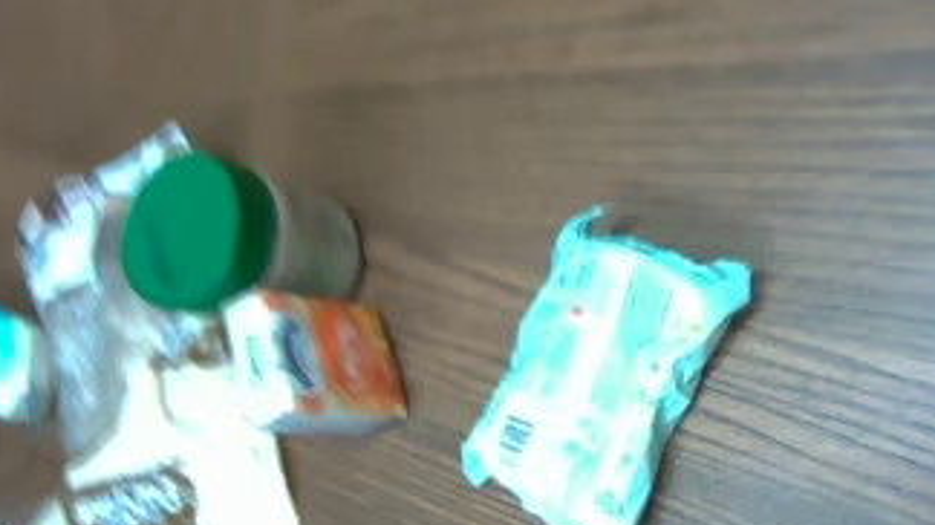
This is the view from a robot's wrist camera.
The estimate for the length of the green-lidded jar is 9.9 cm.
For the green-lidded jar, the width is 5.1 cm.
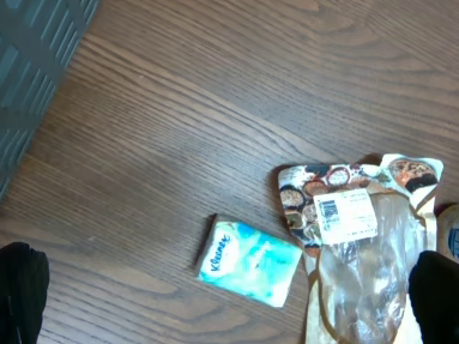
The estimate for the length of the glossy teal tissue pack is 7.5 cm.
For the glossy teal tissue pack, the width is 5.2 cm.
